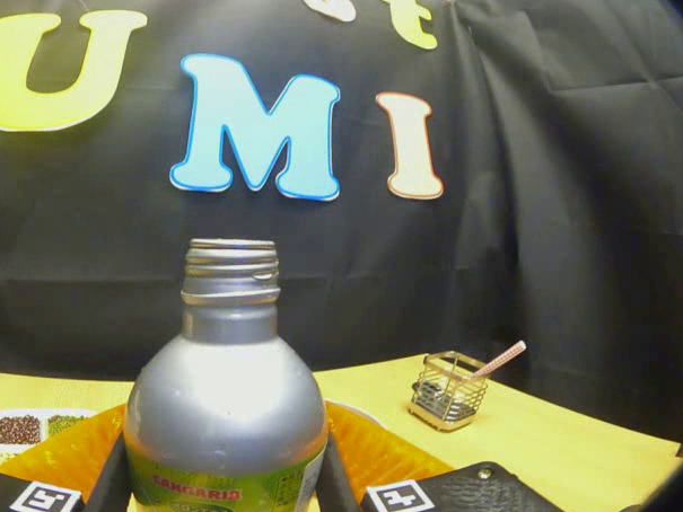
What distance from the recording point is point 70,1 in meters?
0.372

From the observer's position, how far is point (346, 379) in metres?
0.584

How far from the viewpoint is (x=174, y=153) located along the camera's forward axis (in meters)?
0.506

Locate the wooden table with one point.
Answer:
(543, 452)

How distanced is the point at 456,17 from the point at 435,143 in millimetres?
623

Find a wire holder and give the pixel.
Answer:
(448,390)

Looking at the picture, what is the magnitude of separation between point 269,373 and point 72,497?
0.065m

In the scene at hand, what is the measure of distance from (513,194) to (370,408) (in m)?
0.740

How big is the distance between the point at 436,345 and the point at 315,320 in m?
0.378

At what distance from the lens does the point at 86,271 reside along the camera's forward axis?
435 millimetres

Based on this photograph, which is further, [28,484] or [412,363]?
[412,363]

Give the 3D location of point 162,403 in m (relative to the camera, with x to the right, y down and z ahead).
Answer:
(-0.044, 0.045, 0.081)

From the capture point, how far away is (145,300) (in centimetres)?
48.9

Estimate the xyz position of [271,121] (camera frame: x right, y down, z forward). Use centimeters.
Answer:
(-11.0, -27.2, 60.3)

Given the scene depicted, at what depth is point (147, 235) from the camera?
0.488 metres

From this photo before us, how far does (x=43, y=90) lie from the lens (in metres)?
0.372

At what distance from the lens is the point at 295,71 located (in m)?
0.631

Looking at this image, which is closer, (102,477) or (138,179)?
(102,477)

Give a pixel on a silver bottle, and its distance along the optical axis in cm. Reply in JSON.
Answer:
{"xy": [225, 424], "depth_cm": 7.9}

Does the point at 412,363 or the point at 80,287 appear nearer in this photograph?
the point at 80,287
